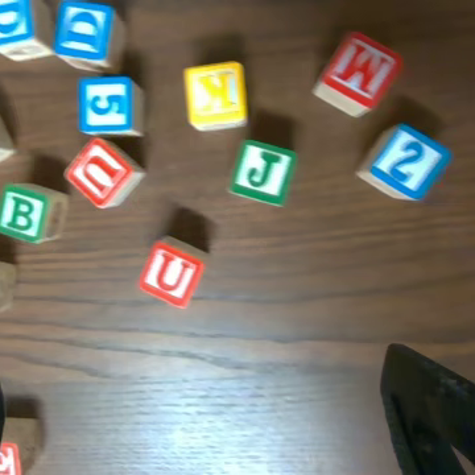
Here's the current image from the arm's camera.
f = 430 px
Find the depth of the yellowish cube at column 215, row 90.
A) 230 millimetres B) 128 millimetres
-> A)
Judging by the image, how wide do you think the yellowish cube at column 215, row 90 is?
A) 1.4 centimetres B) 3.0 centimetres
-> B)
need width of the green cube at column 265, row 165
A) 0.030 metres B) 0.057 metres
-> A)
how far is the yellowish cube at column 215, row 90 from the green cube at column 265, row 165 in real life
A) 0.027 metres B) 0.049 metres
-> B)
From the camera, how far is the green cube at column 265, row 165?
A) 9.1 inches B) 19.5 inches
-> A)
